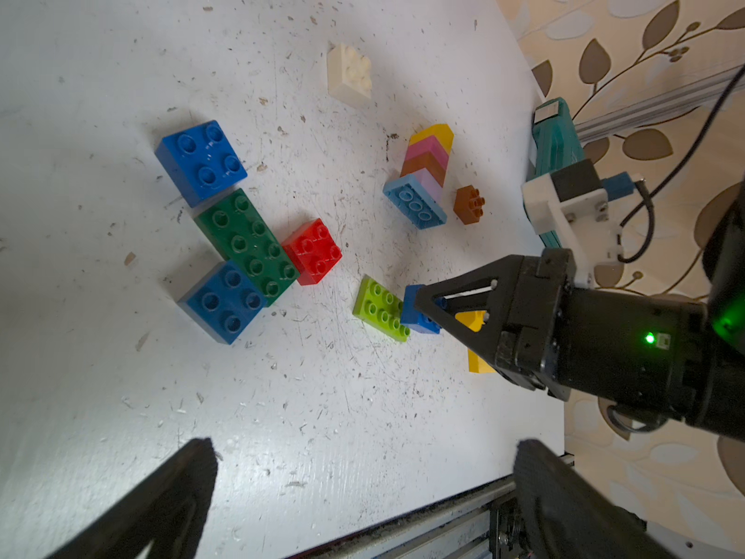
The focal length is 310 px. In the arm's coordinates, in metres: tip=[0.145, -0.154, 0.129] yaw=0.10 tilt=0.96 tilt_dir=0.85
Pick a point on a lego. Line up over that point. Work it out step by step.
Lego: at (197, 158)
Where the gripper would land: (214, 393)
Gap right in the picture ≈ -0.022 m
Gap up in the picture ≈ 0.119 m
Picture right, in the arm's axes = (cos(yaw), sin(yaw)) = (cos(0.10), sin(0.10)) = (0.995, 0.100)
Picture up, in the arm's axes = (-sin(yaw), cos(yaw)) = (-0.100, 0.995)
Move = gap right * picture right + gap up * picture up = -0.022 * (0.995, 0.100) + 0.119 * (-0.100, 0.995) = (-0.034, 0.116) m
Goal = tip + move = (0.145, -0.154) + (-0.034, 0.116) = (0.111, -0.038) m
Distance to move = sqrt((-0.034)^2 + 0.116^2) = 0.121 m
Lined up before moving (within 0.02 m)? 0.121 >= 0.02, so no
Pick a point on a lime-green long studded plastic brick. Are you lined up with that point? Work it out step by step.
Lime-green long studded plastic brick: at (377, 305)
Where the gripper would land: (214, 393)
Gap right in the picture ≈ 0.124 m
Gap up in the picture ≈ 0.051 m
Picture right, in the arm's axes = (cos(yaw), sin(yaw)) = (cos(0.10), sin(0.10)) = (0.995, 0.100)
Picture up, in the arm's axes = (-sin(yaw), cos(yaw)) = (-0.100, 0.995)
Move = gap right * picture right + gap up * picture up = 0.124 * (0.995, 0.100) + 0.051 * (-0.100, 0.995) = (0.118, 0.063) m
Goal = tip + move = (0.145, -0.154) + (0.118, 0.063) = (0.263, -0.091) m
Distance to move = sqrt(0.118^2 + 0.063^2) = 0.134 m
Lined up (within 0.02 m)? 0.134 >= 0.02, so no
